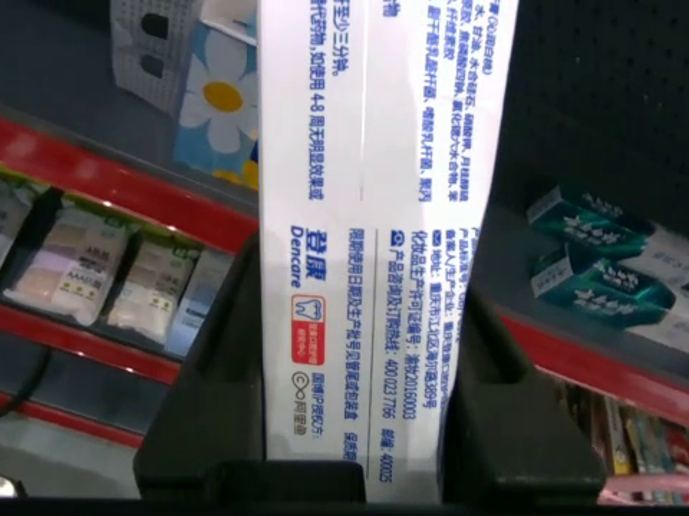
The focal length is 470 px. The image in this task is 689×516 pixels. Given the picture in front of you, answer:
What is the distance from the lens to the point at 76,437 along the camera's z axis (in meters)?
1.020

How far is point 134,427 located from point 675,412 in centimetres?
95.9

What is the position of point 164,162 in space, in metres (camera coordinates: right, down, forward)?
(-0.153, -0.080, 0.389)

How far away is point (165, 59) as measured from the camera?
36.9cm

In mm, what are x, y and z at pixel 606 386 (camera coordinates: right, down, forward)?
(272, 135, 526)

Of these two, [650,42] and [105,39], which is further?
[650,42]

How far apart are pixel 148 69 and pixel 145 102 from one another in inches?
1.74

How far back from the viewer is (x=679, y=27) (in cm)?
55.1

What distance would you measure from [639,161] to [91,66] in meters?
0.686

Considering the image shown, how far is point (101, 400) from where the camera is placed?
100.2 cm

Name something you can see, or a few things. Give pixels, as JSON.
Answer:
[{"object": "toothpaste box", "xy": [383, 174]}]

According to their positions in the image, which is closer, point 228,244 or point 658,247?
point 228,244

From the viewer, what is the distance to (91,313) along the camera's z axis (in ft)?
2.243

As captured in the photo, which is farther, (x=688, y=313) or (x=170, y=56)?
(x=688, y=313)

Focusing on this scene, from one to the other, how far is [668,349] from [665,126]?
0.288m

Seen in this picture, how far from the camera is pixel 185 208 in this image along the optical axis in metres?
0.388

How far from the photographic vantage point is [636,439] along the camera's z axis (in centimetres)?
101.6

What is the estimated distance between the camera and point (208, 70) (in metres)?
0.319
